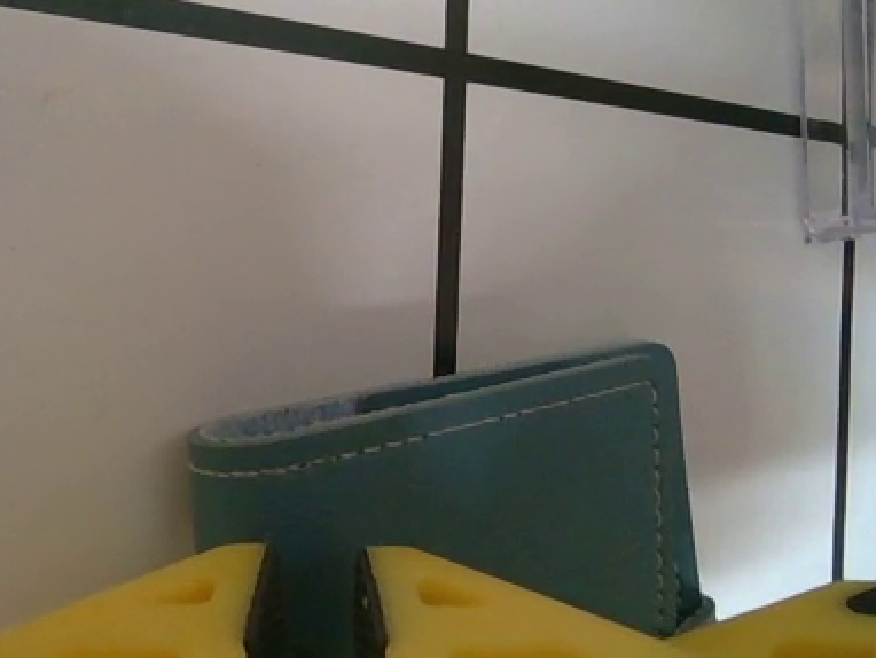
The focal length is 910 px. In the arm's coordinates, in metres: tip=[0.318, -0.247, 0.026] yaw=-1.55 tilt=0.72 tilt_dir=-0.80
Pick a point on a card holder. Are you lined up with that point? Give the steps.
Card holder: at (496, 471)
Going straight down, the gripper lands at: (315, 585)
Gap right in the picture ≈ 0.026 m
Gap up in the picture ≈ 0.009 m
Picture right, in the arm's axes = (cos(yaw), sin(yaw)) = (cos(-1.55), sin(-1.55)) = (0.021, -1.000)
Picture up, in the arm's axes = (-sin(yaw), cos(yaw)) = (1.000, 0.021)
Move = gap right × picture right + gap up × picture up = 0.026 × (0.021, -1.000) + 0.009 × (1.000, 0.021) = (0.010, -0.026) m
New position = tip + move = (0.318, -0.247) + (0.010, -0.026) = (0.328, -0.273) m
Length of the move = √(0.010² + (-0.026)²) = 0.028 m
Lined up (within 0.02 m)? 0.028 ≥ 0.02, so no
